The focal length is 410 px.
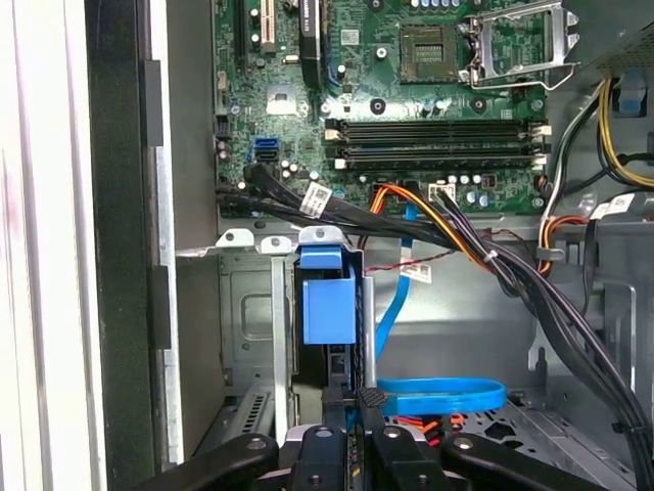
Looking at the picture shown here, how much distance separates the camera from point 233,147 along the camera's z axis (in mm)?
296

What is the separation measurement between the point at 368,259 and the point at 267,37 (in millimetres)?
178

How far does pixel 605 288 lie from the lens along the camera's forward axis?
0.24 metres

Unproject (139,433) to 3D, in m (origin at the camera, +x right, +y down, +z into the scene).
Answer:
(-0.068, 0.067, 0.148)

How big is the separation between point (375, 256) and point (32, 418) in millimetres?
308

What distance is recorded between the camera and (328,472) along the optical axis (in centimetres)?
9.3

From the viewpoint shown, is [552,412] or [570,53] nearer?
[570,53]

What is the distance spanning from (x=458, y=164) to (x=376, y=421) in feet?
0.69

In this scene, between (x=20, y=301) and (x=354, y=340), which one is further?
(x=20, y=301)

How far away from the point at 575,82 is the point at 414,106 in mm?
117

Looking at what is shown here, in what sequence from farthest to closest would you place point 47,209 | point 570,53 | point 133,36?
point 47,209 > point 570,53 > point 133,36

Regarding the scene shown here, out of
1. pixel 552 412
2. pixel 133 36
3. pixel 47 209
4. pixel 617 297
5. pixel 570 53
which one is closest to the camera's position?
pixel 133 36

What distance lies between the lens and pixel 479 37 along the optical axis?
0.29 metres

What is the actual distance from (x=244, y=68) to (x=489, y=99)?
0.18 meters

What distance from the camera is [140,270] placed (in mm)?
145

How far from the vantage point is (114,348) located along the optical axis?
0.15 m

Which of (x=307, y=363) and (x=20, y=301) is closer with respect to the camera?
(x=307, y=363)

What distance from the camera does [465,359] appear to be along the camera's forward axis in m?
0.32

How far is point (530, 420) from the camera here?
10.65 inches

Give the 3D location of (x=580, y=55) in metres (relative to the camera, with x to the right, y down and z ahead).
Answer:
(0.170, -0.129, 0.267)

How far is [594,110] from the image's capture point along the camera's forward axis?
287 mm

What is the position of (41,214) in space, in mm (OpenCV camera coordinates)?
(-226, -29, 320)

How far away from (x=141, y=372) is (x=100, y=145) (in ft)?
0.27
